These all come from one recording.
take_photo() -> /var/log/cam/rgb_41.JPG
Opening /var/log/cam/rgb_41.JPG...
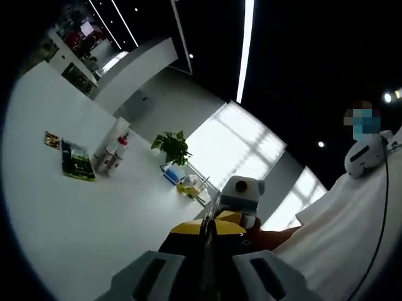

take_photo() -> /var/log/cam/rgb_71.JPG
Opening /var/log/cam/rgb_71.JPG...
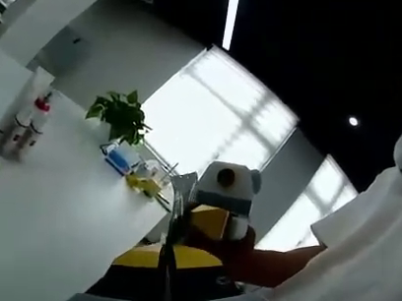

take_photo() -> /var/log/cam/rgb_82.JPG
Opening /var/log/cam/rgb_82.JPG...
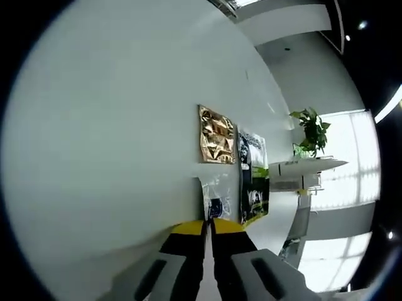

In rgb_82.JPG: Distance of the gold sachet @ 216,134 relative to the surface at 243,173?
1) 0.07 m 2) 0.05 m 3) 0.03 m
1
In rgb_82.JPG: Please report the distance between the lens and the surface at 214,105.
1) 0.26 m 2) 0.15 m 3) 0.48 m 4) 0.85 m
2
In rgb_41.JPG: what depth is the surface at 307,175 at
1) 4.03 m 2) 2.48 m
2
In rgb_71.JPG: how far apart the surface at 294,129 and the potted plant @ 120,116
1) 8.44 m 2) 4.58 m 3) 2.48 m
3
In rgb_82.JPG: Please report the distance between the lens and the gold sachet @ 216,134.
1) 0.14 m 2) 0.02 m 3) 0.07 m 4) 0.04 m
1
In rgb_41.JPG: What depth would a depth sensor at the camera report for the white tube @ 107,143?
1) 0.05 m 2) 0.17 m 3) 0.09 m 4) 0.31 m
4
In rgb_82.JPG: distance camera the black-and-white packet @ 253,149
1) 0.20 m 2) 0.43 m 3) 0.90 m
1
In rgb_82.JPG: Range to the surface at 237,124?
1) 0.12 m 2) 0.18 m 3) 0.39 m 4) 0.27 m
2
